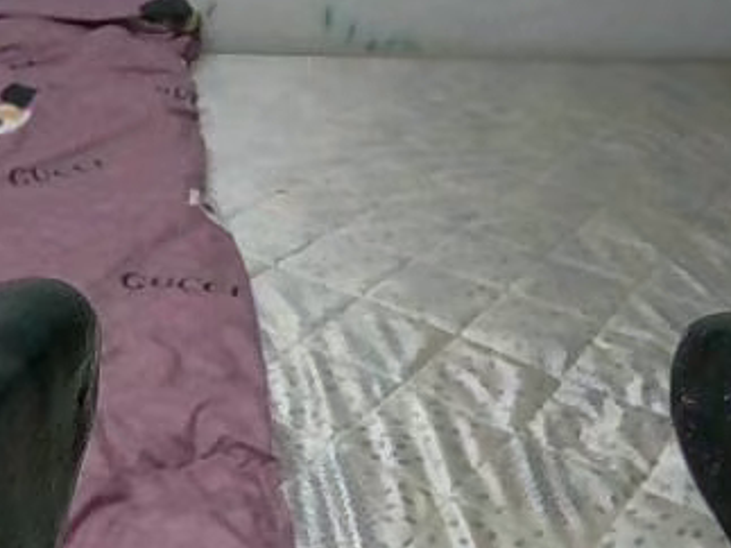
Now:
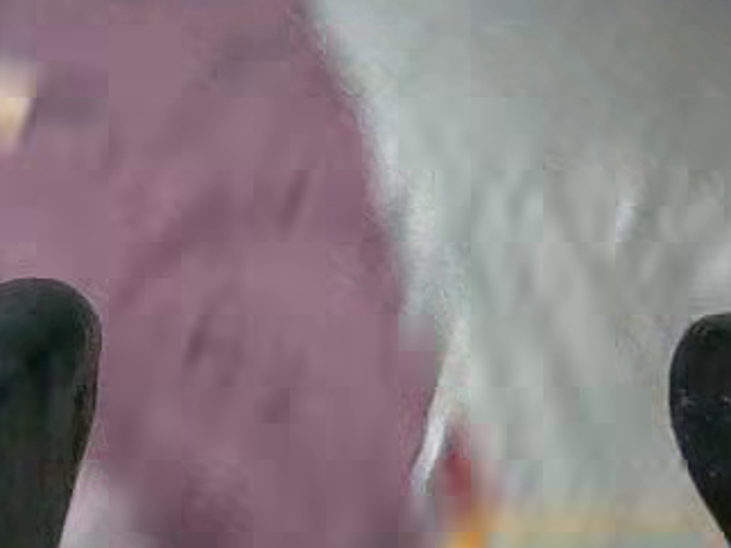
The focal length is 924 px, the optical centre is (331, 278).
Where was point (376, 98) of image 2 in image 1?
[271, 270]
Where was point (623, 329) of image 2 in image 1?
[506, 523]
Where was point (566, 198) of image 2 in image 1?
[454, 366]
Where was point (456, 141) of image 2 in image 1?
[348, 313]
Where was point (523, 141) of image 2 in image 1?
[414, 301]
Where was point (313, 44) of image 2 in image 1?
[206, 221]
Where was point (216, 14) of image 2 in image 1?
[110, 199]
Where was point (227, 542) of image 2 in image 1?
out of view
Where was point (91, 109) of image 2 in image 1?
out of view
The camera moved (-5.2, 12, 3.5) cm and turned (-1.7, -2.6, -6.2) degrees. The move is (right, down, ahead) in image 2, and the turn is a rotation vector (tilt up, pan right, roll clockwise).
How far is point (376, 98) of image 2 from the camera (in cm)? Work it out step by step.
Same point in image 1: (271, 270)
Lens distortion: small
Without the rotation = (271, 270) rotated by (1.7, 2.6, 6.2) degrees = (316, 238)
Parallax in y = 238 − 98 = 140 px
Pixels from centre = 238 − 278 = -40 px
Depth = (focal length × move down − pixels from centre × move ahead) ÷ parallax = (924 × 12 − (-40) × 3.5) ÷ 140 = (11088 − (-140)) ÷ 140 = 11228 ÷ 140 = 80.2 cm
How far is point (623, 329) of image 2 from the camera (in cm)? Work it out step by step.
Same point in image 1: (506, 523)
Lens distortion: small
Without the rotation = (506, 523) rotated by (1.7, 2.6, 6.2) degrees = (522, 516)
Parallax in y = 516 − 329 = 187 px
Pixels from centre = 516 − 278 = 238 px
Depth = (focal length × move down − pixels from centre × move ahead) ÷ parallax = (924 × 12 − 238 × 3.5) ÷ 187 = (11088 − 833) ÷ 187 = 10255 ÷ 187 = 54.8 cm
